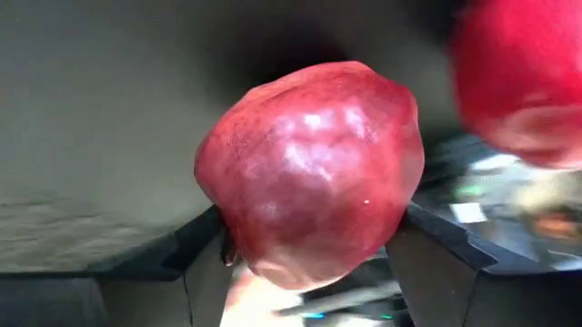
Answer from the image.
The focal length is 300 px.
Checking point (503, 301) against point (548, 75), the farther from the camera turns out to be point (548, 75).
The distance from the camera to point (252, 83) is one hundred twenty-two millimetres.
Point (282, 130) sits seventy-six millimetres from the camera.
